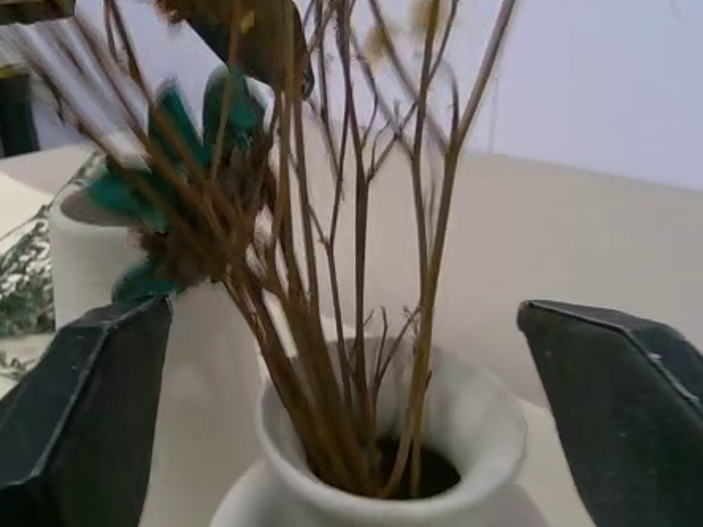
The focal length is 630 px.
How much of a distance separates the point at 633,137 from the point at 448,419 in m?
0.595

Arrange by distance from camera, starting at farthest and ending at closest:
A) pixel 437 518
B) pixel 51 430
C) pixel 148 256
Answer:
pixel 148 256 > pixel 437 518 > pixel 51 430

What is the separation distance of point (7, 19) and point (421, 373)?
5.10 inches

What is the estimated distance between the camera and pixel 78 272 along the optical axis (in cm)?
18.4

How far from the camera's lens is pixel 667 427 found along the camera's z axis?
71mm

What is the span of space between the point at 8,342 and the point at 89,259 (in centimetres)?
23.8

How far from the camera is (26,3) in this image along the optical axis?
0.485 feet

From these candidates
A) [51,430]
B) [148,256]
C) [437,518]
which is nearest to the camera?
[51,430]

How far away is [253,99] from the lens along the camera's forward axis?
0.139 m

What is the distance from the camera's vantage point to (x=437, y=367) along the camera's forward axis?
14.3cm

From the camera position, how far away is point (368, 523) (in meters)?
0.116

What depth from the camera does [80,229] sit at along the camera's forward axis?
180 millimetres

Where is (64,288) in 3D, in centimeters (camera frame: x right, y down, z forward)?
(-9.0, 0.8, 19.0)

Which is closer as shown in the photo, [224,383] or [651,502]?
[651,502]

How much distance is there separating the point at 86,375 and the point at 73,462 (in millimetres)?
10

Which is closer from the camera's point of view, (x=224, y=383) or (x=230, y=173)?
(x=230, y=173)

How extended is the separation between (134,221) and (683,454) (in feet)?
0.490

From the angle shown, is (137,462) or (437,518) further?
(437,518)

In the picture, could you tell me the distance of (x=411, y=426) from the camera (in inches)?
5.40

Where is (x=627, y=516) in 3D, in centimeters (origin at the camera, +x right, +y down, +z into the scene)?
(3.3, 3.0, 7.8)

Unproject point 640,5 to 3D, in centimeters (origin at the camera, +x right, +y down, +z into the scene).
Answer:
(26.9, -24.2, 60.6)

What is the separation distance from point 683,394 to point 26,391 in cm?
7.0

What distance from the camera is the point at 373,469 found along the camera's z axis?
0.414 ft
